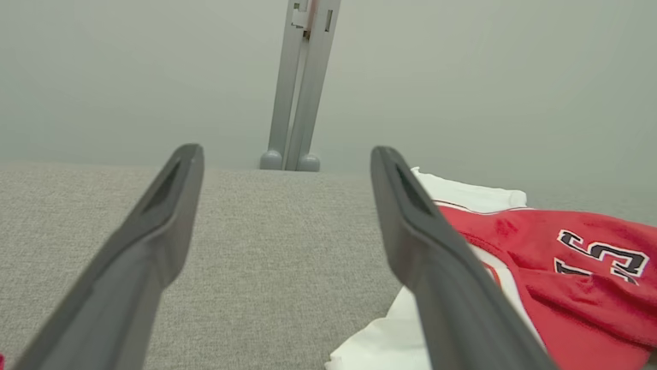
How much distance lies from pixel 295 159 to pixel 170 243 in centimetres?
72.0

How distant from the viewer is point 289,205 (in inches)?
15.50

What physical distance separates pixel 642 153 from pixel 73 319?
121.1 centimetres

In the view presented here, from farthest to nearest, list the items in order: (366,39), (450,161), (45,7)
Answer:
(450,161) > (366,39) > (45,7)

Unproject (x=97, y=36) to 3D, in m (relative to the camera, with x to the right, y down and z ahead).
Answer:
(-0.353, -0.226, 0.582)

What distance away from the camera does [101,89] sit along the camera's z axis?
626mm

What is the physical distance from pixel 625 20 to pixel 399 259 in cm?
95.6

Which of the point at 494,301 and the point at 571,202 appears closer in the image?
the point at 494,301

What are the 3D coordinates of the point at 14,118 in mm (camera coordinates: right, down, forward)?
(-509, -105, 612)

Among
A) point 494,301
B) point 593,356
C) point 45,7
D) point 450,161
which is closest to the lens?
point 494,301

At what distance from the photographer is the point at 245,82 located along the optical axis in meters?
0.69

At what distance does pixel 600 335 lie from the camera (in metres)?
0.30

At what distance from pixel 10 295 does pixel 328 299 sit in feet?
0.66

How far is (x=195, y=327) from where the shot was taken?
0.26 metres

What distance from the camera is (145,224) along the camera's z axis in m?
0.08

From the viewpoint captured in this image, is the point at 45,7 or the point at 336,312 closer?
the point at 336,312

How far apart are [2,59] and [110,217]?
45.4 centimetres

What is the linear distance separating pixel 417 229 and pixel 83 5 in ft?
2.17

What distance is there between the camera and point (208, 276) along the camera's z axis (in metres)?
0.29

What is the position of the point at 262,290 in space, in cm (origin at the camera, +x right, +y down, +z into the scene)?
(-4.5, 7.1, 29.1)

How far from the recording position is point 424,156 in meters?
0.86

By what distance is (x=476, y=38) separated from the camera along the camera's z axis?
29.48 inches

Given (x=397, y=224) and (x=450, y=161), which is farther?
(x=450, y=161)
